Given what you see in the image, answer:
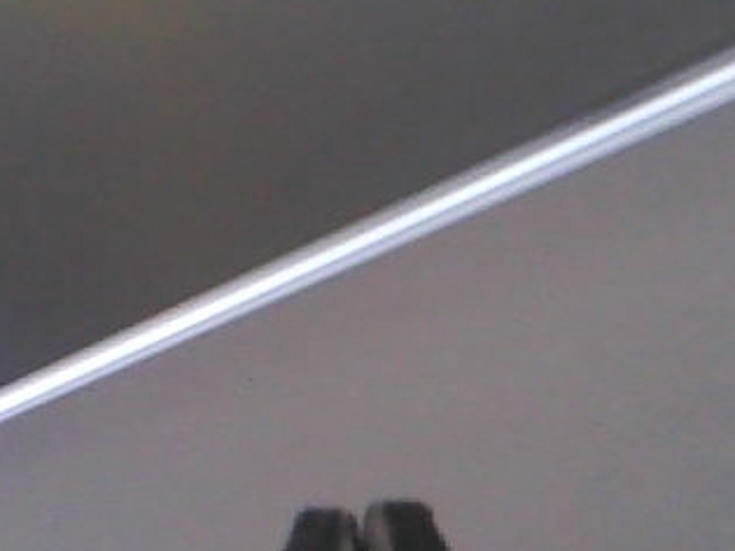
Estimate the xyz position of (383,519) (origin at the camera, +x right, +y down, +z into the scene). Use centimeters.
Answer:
(0.2, 2.5, 11.4)

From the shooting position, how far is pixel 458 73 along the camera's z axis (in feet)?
1.680

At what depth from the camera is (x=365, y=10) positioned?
0.545 m

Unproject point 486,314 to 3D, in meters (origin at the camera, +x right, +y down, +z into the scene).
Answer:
(0.049, 0.016, 0.469)

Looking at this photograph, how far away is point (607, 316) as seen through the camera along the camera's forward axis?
0.406 metres

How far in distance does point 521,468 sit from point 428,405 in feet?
0.255

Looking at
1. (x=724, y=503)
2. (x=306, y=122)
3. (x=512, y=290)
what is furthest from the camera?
(x=306, y=122)

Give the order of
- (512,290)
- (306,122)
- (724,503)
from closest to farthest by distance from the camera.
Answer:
(724,503)
(512,290)
(306,122)

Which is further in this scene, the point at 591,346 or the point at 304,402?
the point at 304,402

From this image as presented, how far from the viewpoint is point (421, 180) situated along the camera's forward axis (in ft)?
1.772

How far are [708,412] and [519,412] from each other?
7.2 cm

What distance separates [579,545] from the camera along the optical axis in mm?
362

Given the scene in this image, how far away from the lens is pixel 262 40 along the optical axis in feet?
1.938

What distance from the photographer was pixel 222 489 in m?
0.533

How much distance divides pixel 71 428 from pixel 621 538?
448 mm

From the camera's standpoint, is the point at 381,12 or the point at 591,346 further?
the point at 381,12

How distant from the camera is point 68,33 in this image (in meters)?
0.621

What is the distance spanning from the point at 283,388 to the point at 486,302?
128 mm

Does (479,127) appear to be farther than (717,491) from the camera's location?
Yes

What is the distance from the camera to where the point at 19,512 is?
0.676 metres

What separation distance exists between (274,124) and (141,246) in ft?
0.376

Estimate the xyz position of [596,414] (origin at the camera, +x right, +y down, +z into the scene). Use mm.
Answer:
(80, 49, 399)

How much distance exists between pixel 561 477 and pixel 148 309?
38.5 centimetres
